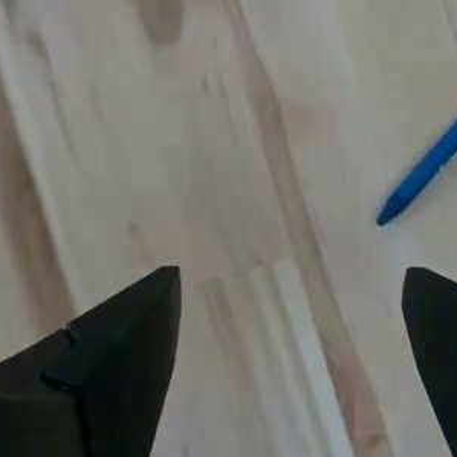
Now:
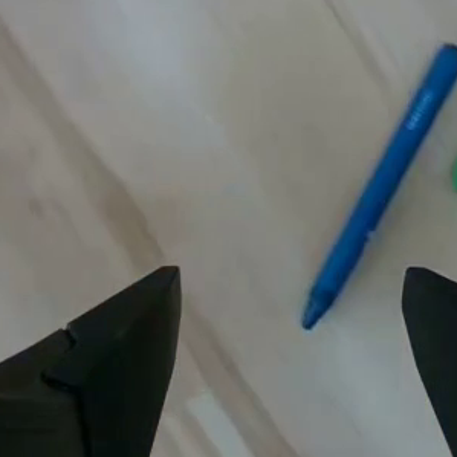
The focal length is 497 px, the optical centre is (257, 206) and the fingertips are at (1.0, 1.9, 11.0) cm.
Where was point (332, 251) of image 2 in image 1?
[413, 170]
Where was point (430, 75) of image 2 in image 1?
out of view
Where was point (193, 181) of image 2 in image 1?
[324, 95]
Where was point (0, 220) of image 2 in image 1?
[176, 89]
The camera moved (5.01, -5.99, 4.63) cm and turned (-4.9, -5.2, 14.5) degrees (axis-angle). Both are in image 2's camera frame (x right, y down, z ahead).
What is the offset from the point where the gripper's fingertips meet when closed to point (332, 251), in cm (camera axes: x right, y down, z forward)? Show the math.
In image 1: (413, 170)
Lens distortion: small
Corrected for the turn = (413, 170) rotated by (4.9, 5.2, -14.5) degrees = (446, 80)
Shift in y = 80 - 251 = -171 px
Pixels from centre = 80 - 206 = -126 px
Depth = (focal length · move down - pixels from centre · move ahead) / shift = (497 · (-5.99) - (-126) · 4.63) / (-171) = (-2977.03 - (-583.38)) / (-171) = -2393.65 / (-171) = 14.0 cm
Right of the camera = (x - centre x) · depth / focal length = (332 - 257) · 14.0 / 497 = 2.1 cm
Down from the camera = (y - centre y) · depth / focal length = (251 - 206) · 14.0 / 497 = 1.3 cm
Offset = (right, down, depth) - fingertips = (2.1, 1.3, 14.0) - (1.0, 1.9, 11.0) = (1.1, -0.6, 3.0) cm
Is that point where the fingertips would close? no
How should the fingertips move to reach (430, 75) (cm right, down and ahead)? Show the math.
In image 1: out of view, so can't triangulate
Estimated depth ≈ 13.9 cm
Right of the camera = (x - centre x) · depth / focal length = (430 - 257) · 13.9 / 497 = 4.8 cm
Down from the camera = (y - centre y) · depth / focal length = (75 - 206) · 13.9 / 497 = -3.7 cm
Offset = (right, down, depth) - fingertips = (4.8, -3.7, 13.9) - (1.0, 1.9, 11.0) = (3.8, -5.6, 2.9) cm
Is that point where the fingertips would close? no
